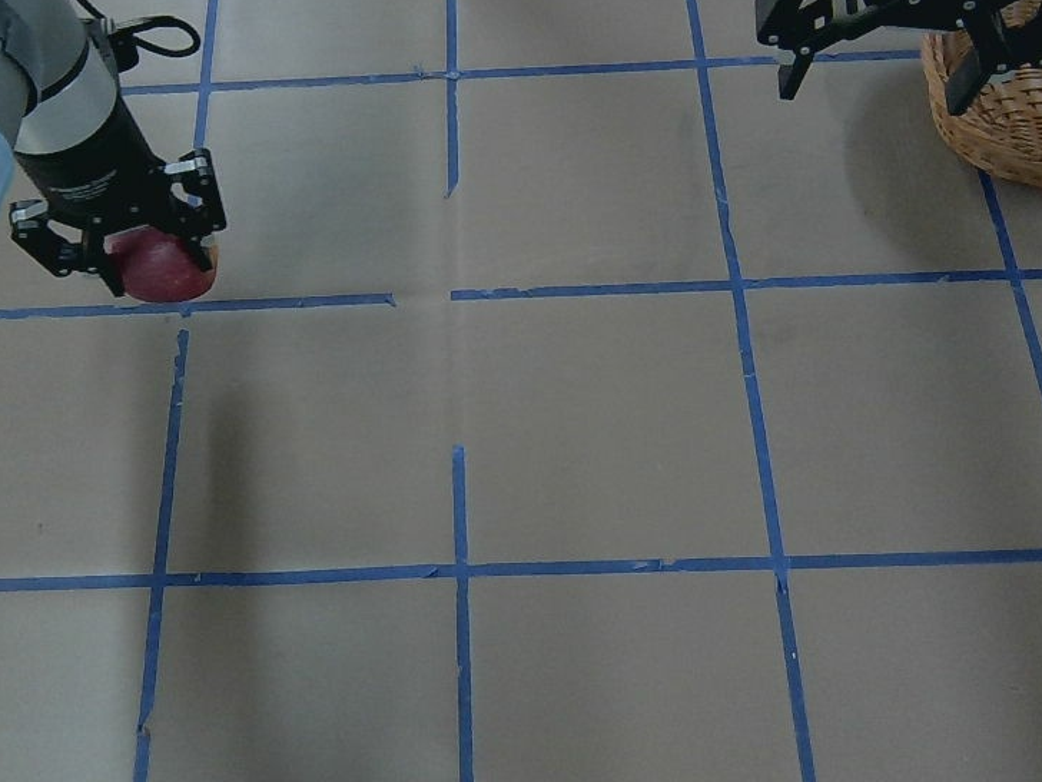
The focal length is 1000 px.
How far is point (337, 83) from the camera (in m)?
0.985
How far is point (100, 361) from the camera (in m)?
0.877
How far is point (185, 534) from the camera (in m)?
0.810
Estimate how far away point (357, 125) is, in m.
0.960
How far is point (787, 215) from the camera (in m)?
0.899
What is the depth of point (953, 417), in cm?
81.7
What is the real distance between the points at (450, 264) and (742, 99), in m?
0.324
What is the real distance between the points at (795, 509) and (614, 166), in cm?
34.3
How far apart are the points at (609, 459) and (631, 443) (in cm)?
2.5
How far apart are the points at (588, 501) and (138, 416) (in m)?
0.387
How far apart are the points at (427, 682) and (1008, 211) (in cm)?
65.0
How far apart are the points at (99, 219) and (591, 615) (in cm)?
46.2
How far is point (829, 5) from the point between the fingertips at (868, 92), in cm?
7.4
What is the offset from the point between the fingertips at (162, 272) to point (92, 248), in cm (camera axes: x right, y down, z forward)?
-2.9, -1.4, -7.0
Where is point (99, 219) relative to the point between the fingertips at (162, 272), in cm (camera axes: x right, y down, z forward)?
-1.6, -3.1, -9.4
